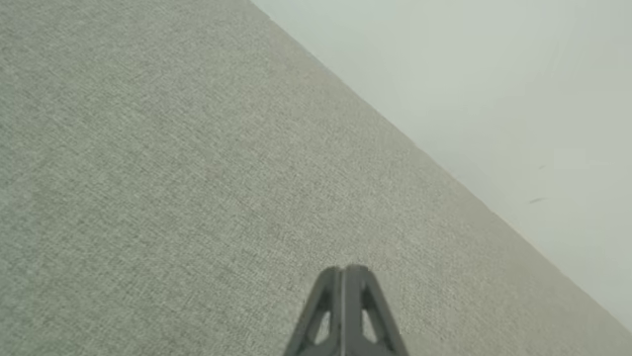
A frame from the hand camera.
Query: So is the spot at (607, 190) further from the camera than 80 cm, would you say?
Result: No.
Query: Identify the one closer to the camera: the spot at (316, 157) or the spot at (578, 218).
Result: The spot at (316, 157).
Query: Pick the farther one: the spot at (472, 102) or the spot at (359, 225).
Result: The spot at (472, 102).
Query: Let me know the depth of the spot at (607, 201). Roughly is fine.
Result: 61 cm.
